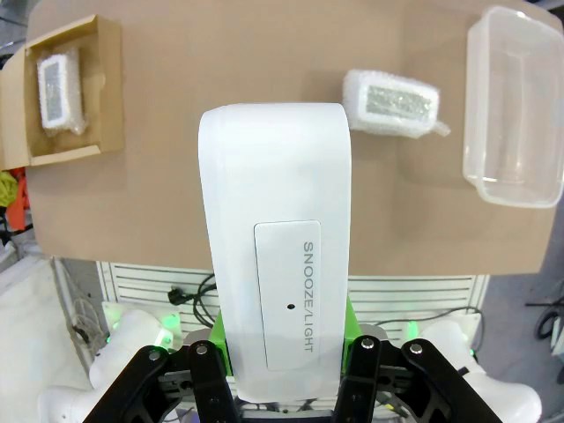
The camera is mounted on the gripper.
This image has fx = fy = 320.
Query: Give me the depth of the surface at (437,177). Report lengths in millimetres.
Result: 533
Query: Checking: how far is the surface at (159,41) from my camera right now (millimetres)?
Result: 481
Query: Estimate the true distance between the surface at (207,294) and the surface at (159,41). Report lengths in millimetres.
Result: 579
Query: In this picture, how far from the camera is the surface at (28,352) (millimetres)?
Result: 1272
